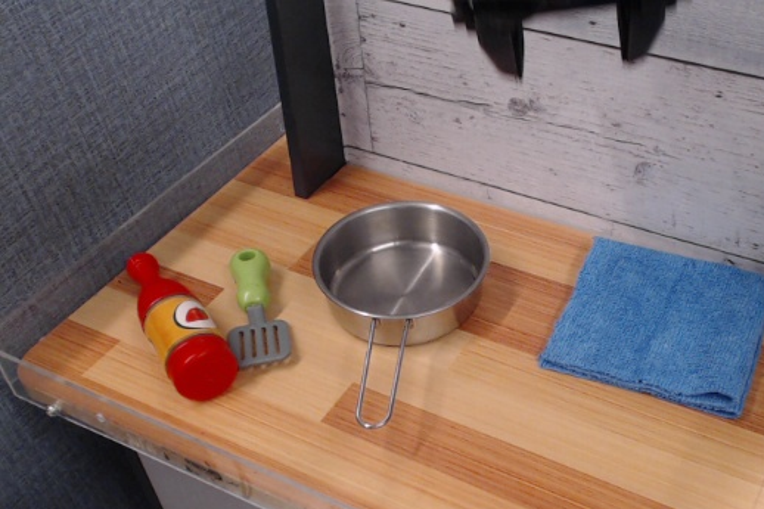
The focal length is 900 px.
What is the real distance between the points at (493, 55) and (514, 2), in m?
0.03
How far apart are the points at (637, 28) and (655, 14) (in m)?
0.01
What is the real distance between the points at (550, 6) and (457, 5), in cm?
4.0
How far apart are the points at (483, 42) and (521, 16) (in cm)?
2.0
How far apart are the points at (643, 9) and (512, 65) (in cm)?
6.8
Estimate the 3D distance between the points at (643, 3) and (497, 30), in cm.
6.1
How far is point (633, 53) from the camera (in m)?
0.41
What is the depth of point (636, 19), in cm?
38.0
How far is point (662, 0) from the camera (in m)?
0.37
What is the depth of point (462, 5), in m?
0.38
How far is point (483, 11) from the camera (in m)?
0.38
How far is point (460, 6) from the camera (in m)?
0.38
